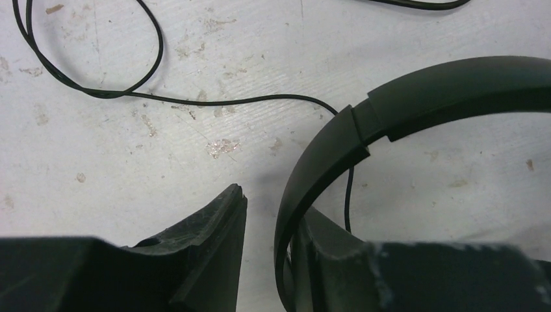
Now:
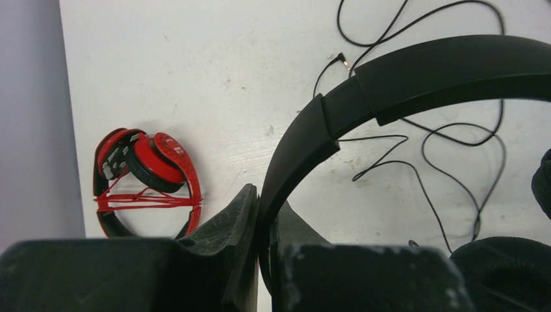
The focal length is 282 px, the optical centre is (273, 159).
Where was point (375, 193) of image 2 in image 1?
[252, 164]
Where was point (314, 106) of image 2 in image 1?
on the gripper
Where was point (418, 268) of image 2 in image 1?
on the gripper
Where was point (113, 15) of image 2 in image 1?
out of view
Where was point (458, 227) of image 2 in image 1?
[438, 204]
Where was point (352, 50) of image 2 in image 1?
out of view
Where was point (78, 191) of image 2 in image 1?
out of view
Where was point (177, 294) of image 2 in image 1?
on the gripper
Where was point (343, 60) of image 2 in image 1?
out of view
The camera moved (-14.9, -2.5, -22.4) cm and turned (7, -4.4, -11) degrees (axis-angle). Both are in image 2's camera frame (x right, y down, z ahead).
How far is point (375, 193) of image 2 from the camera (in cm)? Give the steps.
In image 1: (252, 164)
Lens distortion: small
Without the rotation = (252, 164) rotated by (-7, 4.4, 11) degrees = (270, 196)
Parallax in x = 270 − 375 = -105 px
Pixels from centre = 270 − 273 = -3 px
Depth = (focal length × move right − pixels from centre × move ahead) ÷ parallax = (282 × (-14.9) − (-3) × (-22.4)) ÷ (-105) = (-4201.8 − 67.2) ÷ (-105) = -4269 ÷ (-105) = 40.7 cm
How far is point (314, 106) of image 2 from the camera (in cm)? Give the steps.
In image 1: it moves with the camera, so can't triangulate
Estimated depth ≈ 8.5 cm
